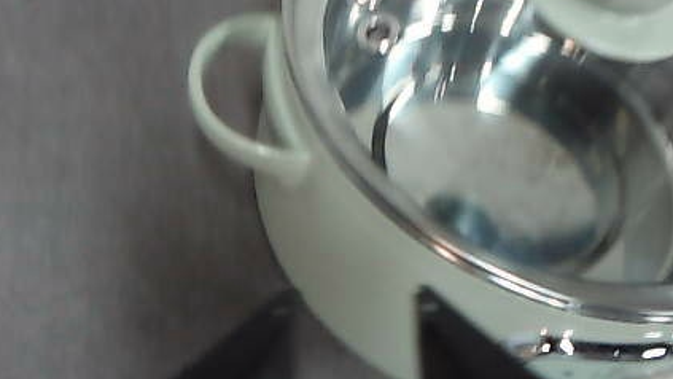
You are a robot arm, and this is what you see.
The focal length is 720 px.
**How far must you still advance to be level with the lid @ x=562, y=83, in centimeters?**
27.2 centimeters from the fingertips.

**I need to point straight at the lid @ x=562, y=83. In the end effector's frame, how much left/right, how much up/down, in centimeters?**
Go 11.2 centimeters to the right and 2.5 centimeters down.

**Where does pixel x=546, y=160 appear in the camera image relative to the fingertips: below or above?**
In the camera image, pixel x=546, y=160 is above the fingertips.

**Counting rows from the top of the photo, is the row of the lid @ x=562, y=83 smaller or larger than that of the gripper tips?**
The row number is smaller for the lid @ x=562, y=83.

